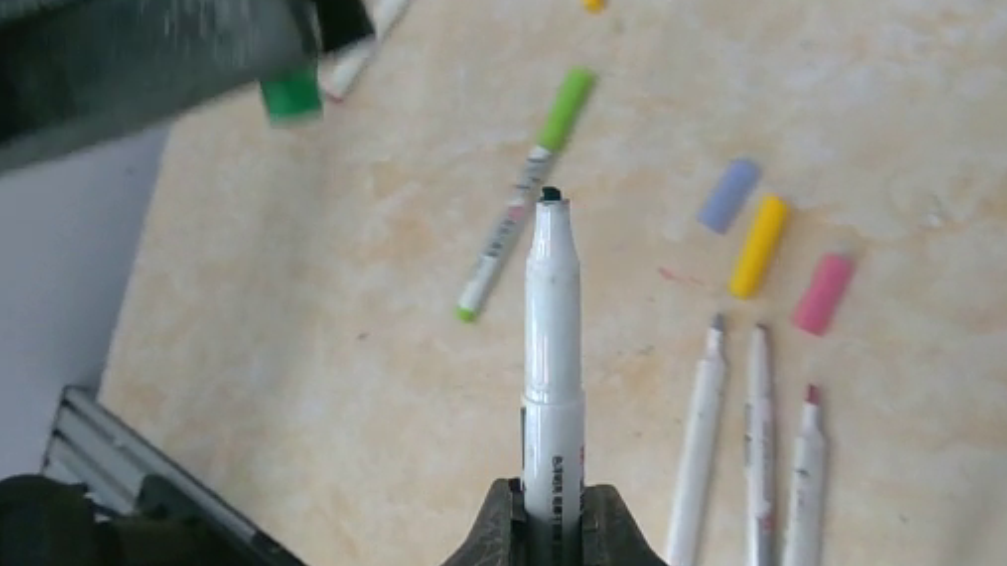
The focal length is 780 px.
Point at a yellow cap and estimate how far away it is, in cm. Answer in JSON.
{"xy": [757, 249], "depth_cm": 31.2}
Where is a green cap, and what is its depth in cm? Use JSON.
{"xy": [576, 84], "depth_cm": 39.1}
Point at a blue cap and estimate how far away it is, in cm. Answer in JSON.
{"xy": [721, 205], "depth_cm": 32.8}
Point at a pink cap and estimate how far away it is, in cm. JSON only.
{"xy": [833, 275], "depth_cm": 29.7}
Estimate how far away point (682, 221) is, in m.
0.35
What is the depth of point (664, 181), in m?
0.36
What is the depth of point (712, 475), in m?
0.32
